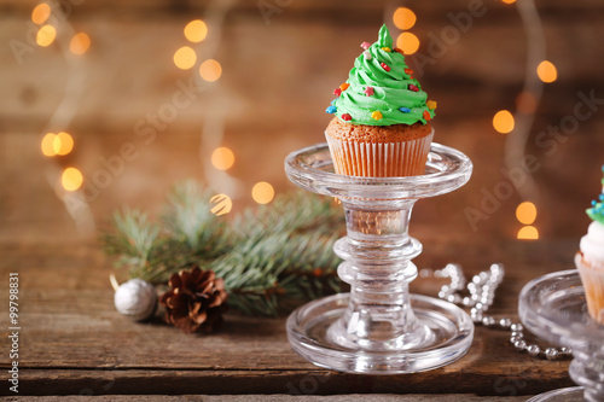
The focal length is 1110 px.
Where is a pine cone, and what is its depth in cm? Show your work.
Pixel: (195, 301)
Edges: (181, 328), (209, 271)
Span in pixels = sqrt((209 - 181)^2 + (328 - 271)^2) = 64 px
Real span: about 3.9 cm
Depth = focal length * real span / span in pixels = 1110 * 3.9 / 64 = 67.6 cm
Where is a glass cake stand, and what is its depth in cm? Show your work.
Pixel: (379, 274)
Edges: (377, 178), (382, 373)
Span in pixels = sqrt((382 - 377)^2 + (373 - 178)^2) = 195 px
Real span: about 11.4 cm
Depth = focal length * real span / span in pixels = 1110 * 11.4 / 195 = 64.9 cm
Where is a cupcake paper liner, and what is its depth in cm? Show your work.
Pixel: (379, 157)
Edges: (331, 157), (427, 157)
Span in pixels = 427 - 331 = 96 px
Real span: about 5.4 cm
Depth = focal length * real span / span in pixels = 1110 * 5.4 / 96 = 62.4 cm
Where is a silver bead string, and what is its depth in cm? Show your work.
Pixel: (485, 302)
Edges: (424, 268), (563, 357)
Span in pixels = sqrt((563 - 424)^2 + (357 - 268)^2) = 165 px
Real span: about 10.8 cm
Depth = focal length * real span / span in pixels = 1110 * 10.8 / 165 = 72.7 cm
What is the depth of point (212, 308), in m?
0.67
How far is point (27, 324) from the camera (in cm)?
68.3
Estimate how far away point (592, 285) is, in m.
0.56
